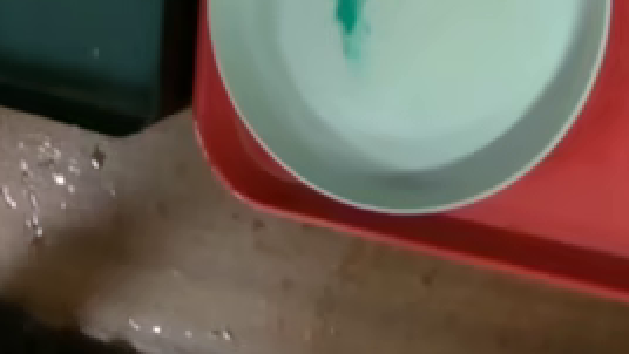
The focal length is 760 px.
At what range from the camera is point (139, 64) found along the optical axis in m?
0.415

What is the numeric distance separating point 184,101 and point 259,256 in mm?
89

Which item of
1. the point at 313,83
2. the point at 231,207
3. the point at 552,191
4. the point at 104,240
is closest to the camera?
the point at 552,191

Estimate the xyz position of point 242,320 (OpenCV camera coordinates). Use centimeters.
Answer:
(-3.6, 7.4, 42.0)

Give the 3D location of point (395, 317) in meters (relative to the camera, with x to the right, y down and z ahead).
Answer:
(0.040, 0.067, 0.377)

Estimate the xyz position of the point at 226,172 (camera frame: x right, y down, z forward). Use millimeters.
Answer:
(-43, -3, 389)

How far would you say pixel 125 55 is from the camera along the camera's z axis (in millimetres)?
418

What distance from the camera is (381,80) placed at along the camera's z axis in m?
0.352

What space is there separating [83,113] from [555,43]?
0.839ft

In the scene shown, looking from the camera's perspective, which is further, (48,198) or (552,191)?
(48,198)

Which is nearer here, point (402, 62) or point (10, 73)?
point (402, 62)

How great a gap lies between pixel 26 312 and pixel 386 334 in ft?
0.785

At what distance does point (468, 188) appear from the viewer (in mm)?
334

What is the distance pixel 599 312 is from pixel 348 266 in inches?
4.75

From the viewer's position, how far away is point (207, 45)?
379mm

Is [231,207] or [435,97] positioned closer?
[435,97]

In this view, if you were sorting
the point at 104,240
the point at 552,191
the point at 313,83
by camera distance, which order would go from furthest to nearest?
the point at 104,240, the point at 313,83, the point at 552,191

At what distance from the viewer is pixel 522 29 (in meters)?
0.317

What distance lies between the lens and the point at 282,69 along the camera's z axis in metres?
0.375

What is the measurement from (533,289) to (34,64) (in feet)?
0.999

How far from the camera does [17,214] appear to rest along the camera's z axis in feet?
1.595

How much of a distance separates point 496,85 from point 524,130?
2.3 centimetres

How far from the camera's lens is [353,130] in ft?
1.198
